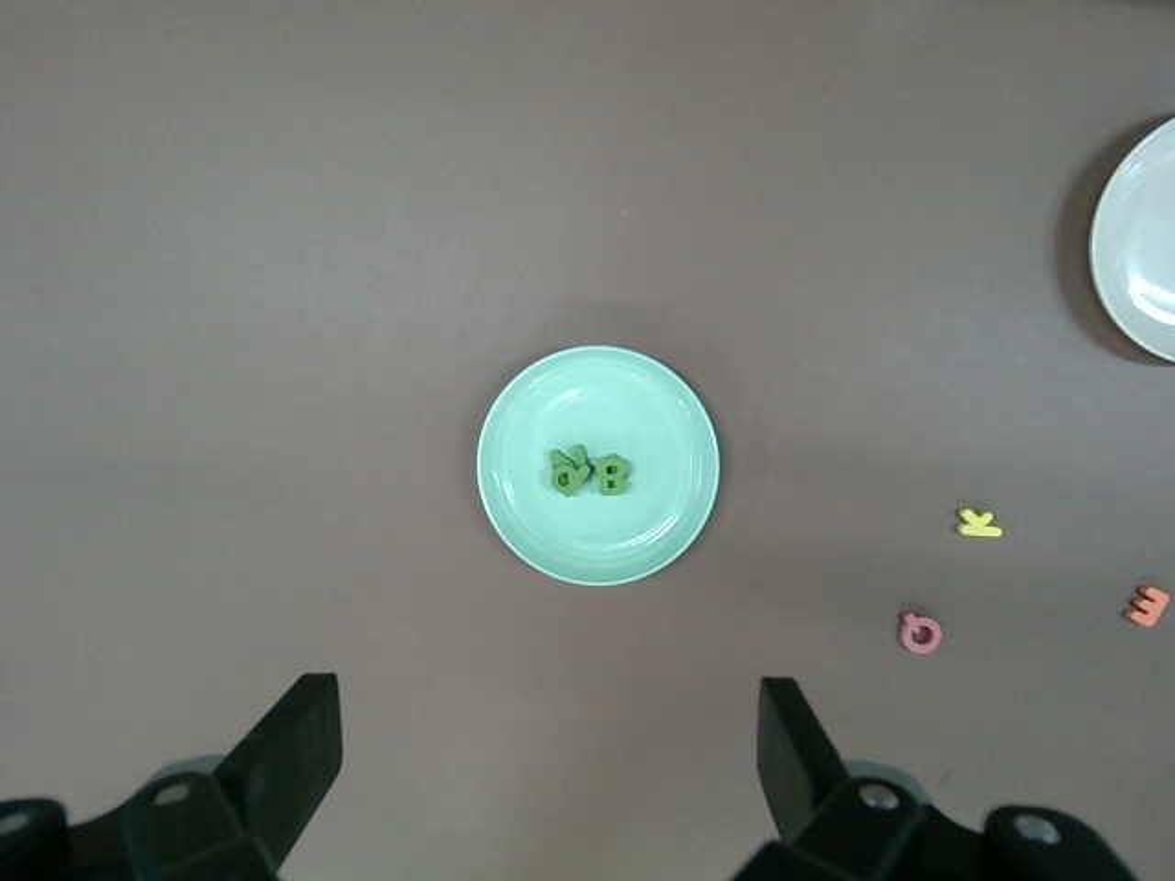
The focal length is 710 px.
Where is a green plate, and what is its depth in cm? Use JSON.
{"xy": [606, 399], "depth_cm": 60.1}
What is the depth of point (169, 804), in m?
0.102
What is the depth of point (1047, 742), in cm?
62.5
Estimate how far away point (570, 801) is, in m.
0.652
